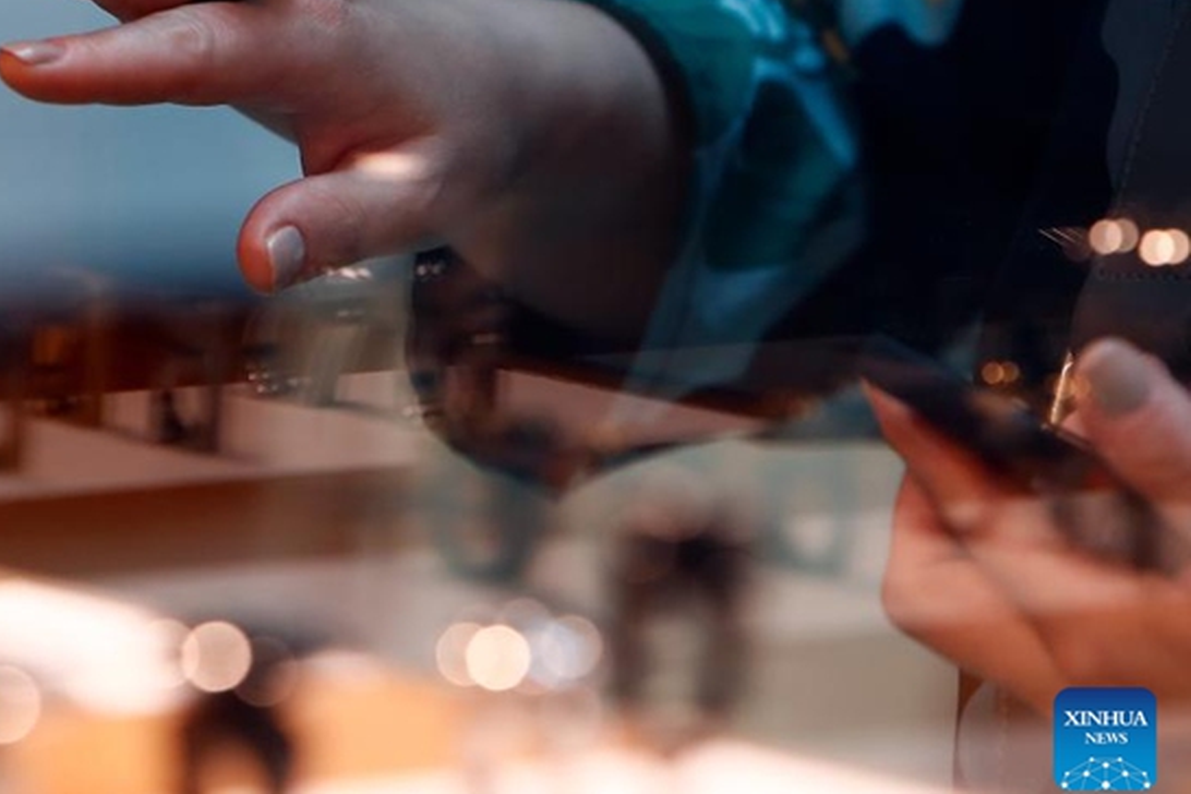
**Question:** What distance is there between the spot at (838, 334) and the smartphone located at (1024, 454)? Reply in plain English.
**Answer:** ~0.066 m

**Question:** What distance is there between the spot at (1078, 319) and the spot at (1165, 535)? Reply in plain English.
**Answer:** ~0.070 m

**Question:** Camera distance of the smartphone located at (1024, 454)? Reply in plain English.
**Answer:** 0.862 m from the camera.

